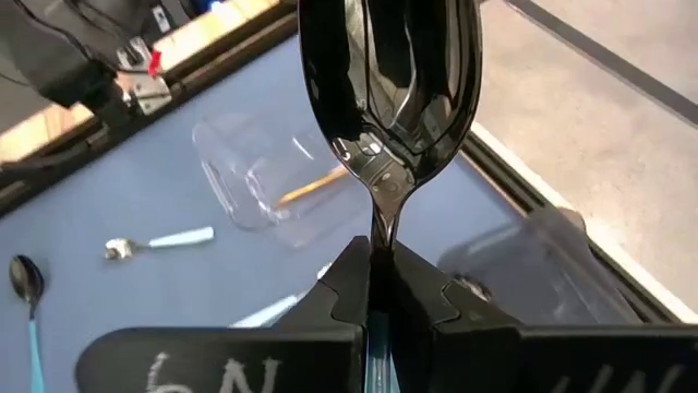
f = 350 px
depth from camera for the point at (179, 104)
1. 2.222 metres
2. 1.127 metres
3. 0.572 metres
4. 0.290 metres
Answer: 3
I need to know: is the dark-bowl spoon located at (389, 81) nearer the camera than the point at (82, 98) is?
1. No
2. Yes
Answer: 2
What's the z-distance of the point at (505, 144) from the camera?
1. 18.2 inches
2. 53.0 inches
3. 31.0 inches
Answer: 2
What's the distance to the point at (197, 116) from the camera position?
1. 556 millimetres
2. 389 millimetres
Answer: 1
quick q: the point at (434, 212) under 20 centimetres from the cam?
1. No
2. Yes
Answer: 1
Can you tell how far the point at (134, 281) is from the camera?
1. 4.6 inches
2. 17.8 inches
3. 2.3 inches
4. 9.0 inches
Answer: 2
